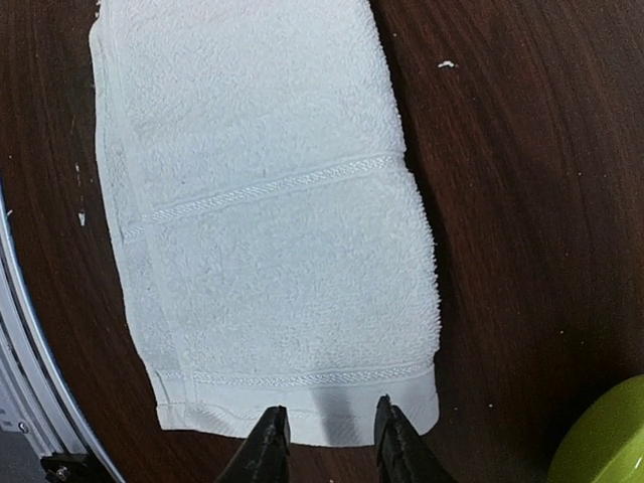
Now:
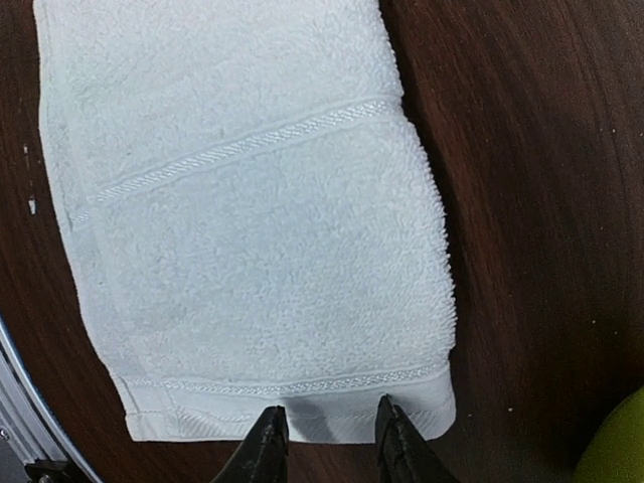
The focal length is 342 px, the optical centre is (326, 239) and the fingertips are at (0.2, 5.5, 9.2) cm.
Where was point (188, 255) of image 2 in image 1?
[233, 267]
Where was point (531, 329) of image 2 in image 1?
[506, 337]
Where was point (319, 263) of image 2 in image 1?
[336, 277]
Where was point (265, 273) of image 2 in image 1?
[295, 282]
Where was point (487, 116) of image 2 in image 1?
[472, 165]
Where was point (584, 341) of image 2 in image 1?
[553, 348]
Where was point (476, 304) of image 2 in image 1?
[460, 314]
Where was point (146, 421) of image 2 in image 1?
[175, 411]
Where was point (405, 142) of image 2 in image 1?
[405, 188]
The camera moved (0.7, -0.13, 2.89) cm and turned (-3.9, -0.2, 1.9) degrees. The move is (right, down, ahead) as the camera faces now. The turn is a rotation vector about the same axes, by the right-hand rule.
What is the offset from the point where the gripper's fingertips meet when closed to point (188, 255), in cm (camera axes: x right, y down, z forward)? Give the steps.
Same point in image 1: (233, 267)
Lens distortion: too large to triangulate
Depth by eye: about 10.1 cm
Right of the camera: about -4.3 cm
Down from the camera: about 0.5 cm
From the fingertips = (right, down, depth) - fingertips = (-4.3, 0.5, 10.1) - (0.2, 5.5, 9.2) = (-4.5, -5.0, 0.9) cm
Between the fingers? no
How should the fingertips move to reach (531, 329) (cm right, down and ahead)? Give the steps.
Same point in image 1: (506, 337)
Lens distortion: too large to triangulate
Depth by eye: about 10.4 cm
Right of the camera: about 7.3 cm
Down from the camera: about 3.2 cm
From the fingertips = (right, down, depth) - fingertips = (7.3, 3.2, 10.4) - (0.2, 5.5, 9.2) = (7.1, -2.3, 1.2) cm
Between the fingers? no
